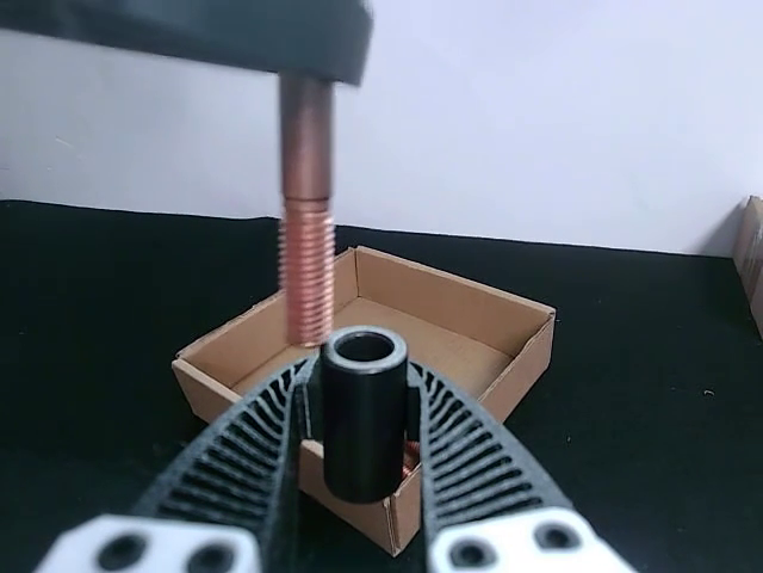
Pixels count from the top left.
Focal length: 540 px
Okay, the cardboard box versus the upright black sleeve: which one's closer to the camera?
upright black sleeve
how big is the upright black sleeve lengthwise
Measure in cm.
4.2
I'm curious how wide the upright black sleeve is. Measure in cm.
1.9
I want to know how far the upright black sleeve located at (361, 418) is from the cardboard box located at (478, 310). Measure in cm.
28.2
